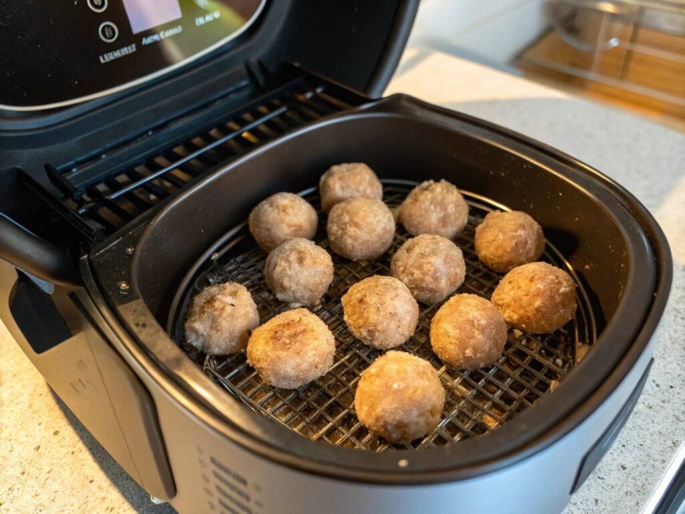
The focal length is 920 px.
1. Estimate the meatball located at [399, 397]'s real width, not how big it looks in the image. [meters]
It's about 0.040 m across.
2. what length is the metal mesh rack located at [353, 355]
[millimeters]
Looks like 198 mm.
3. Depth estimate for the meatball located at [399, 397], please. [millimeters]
Around 408 mm.
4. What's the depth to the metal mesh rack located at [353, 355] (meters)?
About 0.454 m from the camera.
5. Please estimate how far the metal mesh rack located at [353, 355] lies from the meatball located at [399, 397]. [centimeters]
Approximately 5.2 cm.
